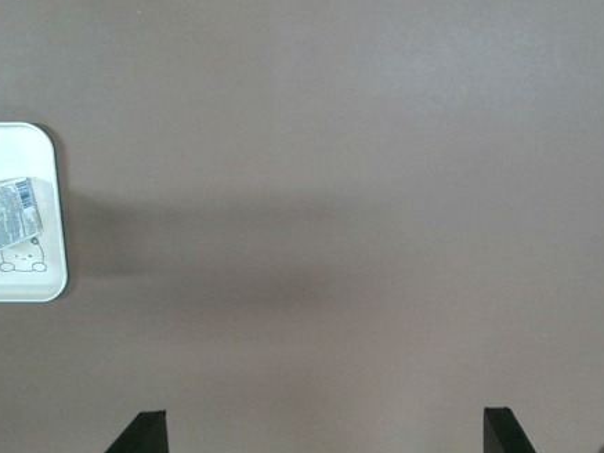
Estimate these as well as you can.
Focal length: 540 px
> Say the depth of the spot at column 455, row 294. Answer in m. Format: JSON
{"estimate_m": 0.646}
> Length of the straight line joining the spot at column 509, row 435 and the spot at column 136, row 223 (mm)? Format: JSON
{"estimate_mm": 613}
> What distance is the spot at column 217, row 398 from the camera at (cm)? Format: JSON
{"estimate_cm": 71.7}
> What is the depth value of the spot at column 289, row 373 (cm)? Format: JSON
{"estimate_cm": 69.6}
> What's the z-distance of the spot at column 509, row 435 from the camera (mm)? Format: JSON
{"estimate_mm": 125}
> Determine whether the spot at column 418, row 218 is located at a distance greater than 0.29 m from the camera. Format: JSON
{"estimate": true}
